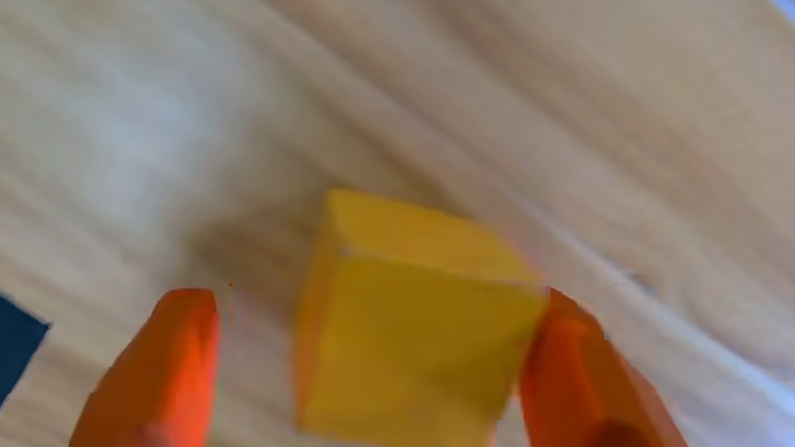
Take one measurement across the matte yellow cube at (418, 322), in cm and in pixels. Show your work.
Real size ≈ 5.1 cm
Endpoints: (387, 443), (446, 215)
Size in pixels = √((446 − 387)² + (443 − 215)²) = 236 px
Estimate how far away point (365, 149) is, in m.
0.14
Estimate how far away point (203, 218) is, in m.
0.15
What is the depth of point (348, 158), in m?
0.14
